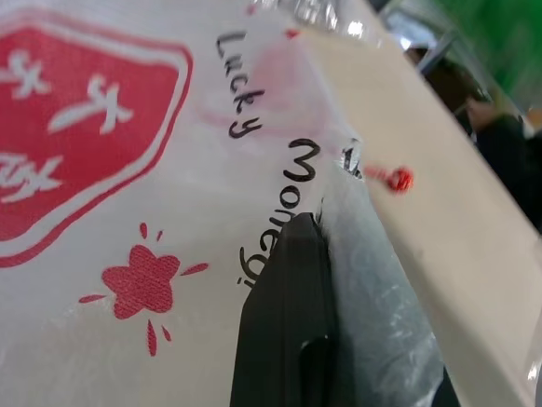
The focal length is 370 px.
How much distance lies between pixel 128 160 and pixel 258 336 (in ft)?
0.436

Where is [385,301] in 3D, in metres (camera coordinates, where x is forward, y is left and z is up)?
(0.062, -0.019, -0.017)

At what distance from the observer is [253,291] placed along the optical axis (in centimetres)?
7.0

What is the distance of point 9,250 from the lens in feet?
0.468

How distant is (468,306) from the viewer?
13.59 inches

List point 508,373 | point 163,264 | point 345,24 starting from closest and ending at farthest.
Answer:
1. point 163,264
2. point 508,373
3. point 345,24

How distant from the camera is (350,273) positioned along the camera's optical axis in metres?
0.067

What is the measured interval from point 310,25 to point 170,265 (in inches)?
15.09

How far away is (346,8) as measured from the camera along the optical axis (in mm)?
486

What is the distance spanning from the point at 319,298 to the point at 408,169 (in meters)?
0.375

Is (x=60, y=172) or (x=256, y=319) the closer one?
(x=256, y=319)

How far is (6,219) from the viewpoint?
14.7 cm

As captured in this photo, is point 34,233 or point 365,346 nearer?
point 365,346

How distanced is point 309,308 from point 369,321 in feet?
0.033

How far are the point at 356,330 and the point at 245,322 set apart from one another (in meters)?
0.019

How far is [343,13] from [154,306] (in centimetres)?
46.9

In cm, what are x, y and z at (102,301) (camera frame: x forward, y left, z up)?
(13.7, 6.2, -3.6)

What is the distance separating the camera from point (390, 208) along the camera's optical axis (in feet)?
1.145

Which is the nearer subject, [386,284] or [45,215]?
[386,284]

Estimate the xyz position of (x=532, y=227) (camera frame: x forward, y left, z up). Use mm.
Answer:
(591, -434, -40)

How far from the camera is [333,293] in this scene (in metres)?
0.066

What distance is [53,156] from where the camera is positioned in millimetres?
161

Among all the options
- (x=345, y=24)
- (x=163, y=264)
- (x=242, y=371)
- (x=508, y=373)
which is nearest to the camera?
(x=242, y=371)
